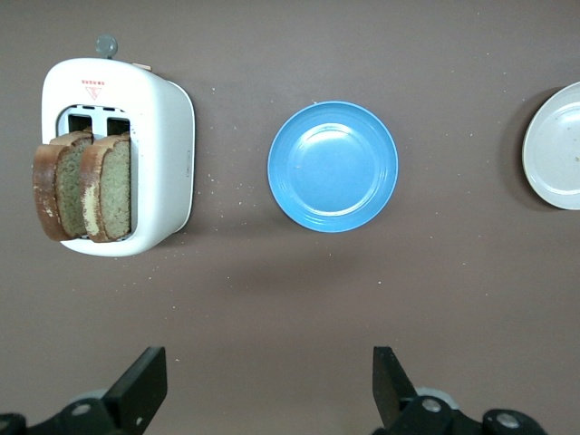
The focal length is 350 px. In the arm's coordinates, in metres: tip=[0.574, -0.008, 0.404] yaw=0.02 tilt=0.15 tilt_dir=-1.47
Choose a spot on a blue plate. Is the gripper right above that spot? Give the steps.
Blue plate: at (333, 162)
Where the gripper would land: (283, 203)
Error right in the image ≈ 0.079 m
Error up in the image ≈ 0.060 m
Image right, in the arm's axes = (cos(yaw), sin(yaw)) = (cos(0.02), sin(0.02)) = (1.000, 0.020)
Image up, in the arm's axes = (-sin(yaw), cos(yaw)) = (-0.020, 1.000)
Move = error right × image right + error up × image up = 0.079 × (1.000, 0.020) + 0.060 × (-0.020, 1.000) = (0.078, 0.062) m
Target = tip + move = (0.574, -0.008) + (0.078, 0.062) = (0.652, 0.054) m
Length of the move = √(0.078² + 0.062²) = 0.100 m
Lined up (within 0.02 m)? 0.100 ≥ 0.02, so no
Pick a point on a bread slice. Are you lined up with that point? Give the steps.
Bread slice: at (57, 159)
Where the gripper would land: (283, 203)
Error right in the image ≈ -0.206 m
Error up in the image ≈ 0.084 m
Image right, in the arm's axes = (cos(yaw), sin(yaw)) = (cos(0.02), sin(0.02)) = (1.000, 0.020)
Image up, in the arm's axes = (-sin(yaw), cos(yaw)) = (-0.020, 1.000)
Move = error right × image right + error up × image up = -0.206 × (1.000, 0.020) + 0.084 × (-0.020, 1.000) = (-0.208, 0.080) m
Target = tip + move = (0.574, -0.008) + (-0.208, 0.080) = (0.366, 0.072) m
Length of the move = √((-0.208)² + 0.080²) = 0.223 m
Lined up (within 0.02 m)? 0.223 ≥ 0.02, so no
